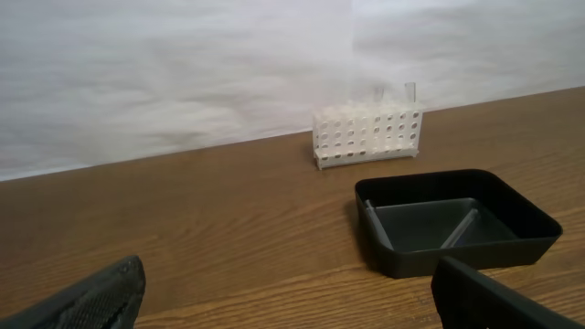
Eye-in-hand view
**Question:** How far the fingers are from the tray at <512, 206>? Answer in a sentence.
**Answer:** The fingertips are 14.5 inches from the tray at <512, 206>.

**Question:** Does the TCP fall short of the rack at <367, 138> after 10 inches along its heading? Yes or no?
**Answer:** Yes.

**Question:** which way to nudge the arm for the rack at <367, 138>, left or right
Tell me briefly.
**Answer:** Confirmed: right.

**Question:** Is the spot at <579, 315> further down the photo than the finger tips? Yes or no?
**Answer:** Yes.

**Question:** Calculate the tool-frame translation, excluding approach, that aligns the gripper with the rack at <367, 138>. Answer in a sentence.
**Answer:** Aligning the claw with the rack at <367, 138> in the gripper frame takes 4.9 inches to the right and 4.1 inches down.

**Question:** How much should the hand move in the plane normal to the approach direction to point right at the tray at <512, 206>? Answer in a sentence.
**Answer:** To center the tray at <512, 206> on the tool axis, the gripper moves 10.3 inches to the right and 4.9 inches down.

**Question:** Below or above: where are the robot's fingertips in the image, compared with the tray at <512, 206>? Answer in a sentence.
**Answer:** The robot's fingertips appear below the tray at <512, 206> in the image.

